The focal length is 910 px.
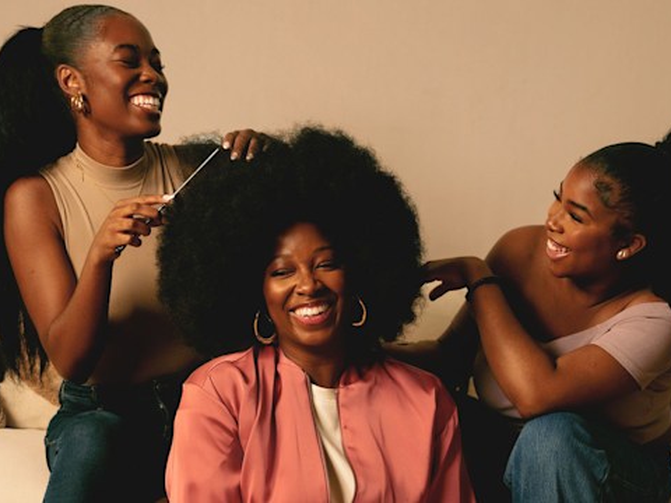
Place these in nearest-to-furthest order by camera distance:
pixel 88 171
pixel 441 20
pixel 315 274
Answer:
pixel 315 274 → pixel 88 171 → pixel 441 20

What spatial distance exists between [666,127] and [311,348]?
144 centimetres

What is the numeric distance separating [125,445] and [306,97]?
123 centimetres

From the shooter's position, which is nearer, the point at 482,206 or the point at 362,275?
the point at 362,275

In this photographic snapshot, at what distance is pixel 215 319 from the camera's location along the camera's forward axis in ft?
5.09

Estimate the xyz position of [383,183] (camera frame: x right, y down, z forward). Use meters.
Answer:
(0.08, -0.12, 1.57)

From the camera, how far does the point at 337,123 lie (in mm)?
2504

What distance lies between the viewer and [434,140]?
249 cm

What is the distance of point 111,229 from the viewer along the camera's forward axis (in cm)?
148

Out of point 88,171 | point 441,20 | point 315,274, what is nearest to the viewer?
point 315,274

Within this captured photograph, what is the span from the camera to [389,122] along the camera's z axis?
2.49 metres

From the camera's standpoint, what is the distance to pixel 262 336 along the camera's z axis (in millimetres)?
1566

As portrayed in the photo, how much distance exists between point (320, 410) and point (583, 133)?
1357mm

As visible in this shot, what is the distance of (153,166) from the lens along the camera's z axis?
1799 mm

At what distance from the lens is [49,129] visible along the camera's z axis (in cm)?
177

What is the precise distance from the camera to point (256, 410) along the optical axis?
4.68 feet

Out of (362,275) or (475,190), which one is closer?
(362,275)

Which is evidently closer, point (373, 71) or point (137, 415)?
point (137, 415)

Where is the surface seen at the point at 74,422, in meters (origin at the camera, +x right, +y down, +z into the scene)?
(-0.46, 0.30, 1.61)

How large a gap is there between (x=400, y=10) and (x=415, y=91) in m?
0.23

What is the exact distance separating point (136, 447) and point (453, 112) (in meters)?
1.31

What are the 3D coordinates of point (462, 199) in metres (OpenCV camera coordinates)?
(0.35, -0.15, 2.51)

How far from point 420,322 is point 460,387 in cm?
40
